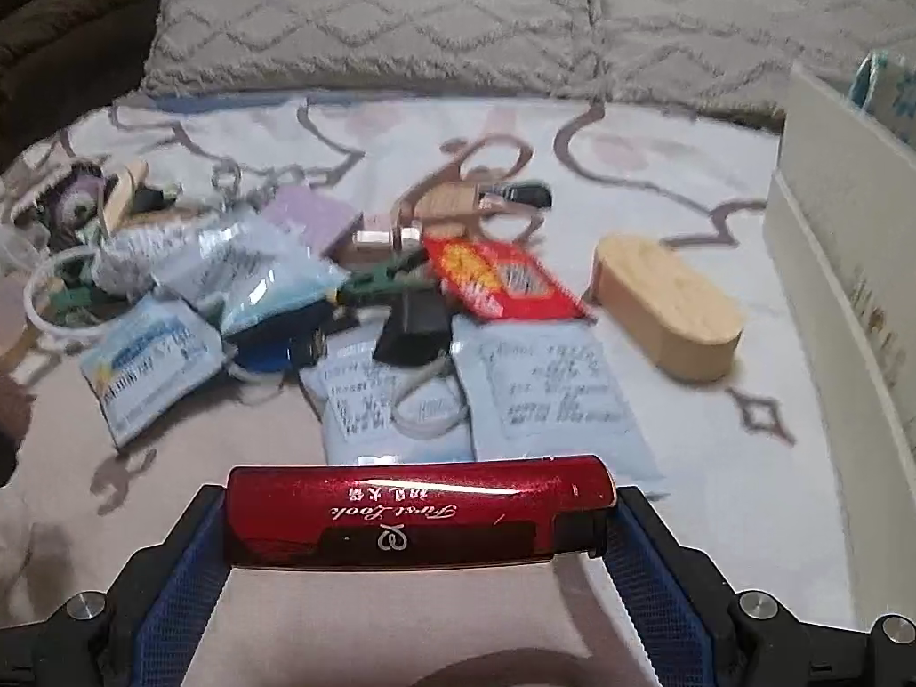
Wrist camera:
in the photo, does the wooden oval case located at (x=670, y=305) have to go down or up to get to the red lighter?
down

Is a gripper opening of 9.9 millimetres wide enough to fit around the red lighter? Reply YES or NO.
NO

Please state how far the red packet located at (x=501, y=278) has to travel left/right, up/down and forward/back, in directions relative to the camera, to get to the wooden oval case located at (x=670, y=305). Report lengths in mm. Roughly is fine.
right: 70, then down: 14, then back: 34

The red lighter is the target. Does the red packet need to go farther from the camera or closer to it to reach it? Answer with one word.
closer

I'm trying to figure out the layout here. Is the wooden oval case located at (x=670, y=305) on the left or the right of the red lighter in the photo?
right

